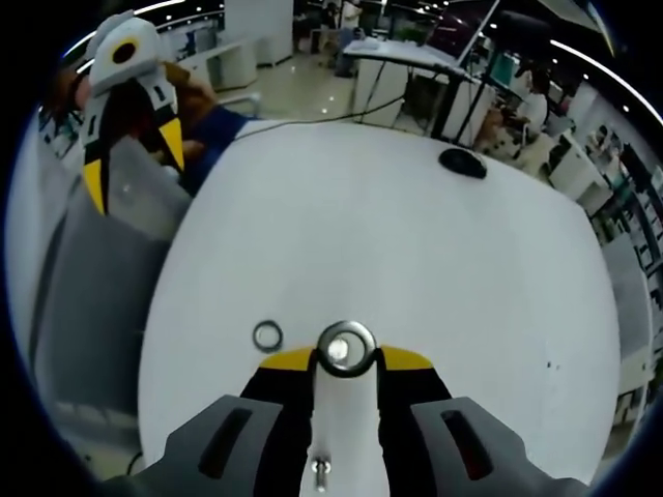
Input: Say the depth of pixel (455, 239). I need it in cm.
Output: approx. 28.5 cm
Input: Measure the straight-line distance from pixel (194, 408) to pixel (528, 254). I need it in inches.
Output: approx. 21.5 in
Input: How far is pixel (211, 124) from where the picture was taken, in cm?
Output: approx. 61.3 cm
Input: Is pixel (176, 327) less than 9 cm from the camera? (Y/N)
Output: N
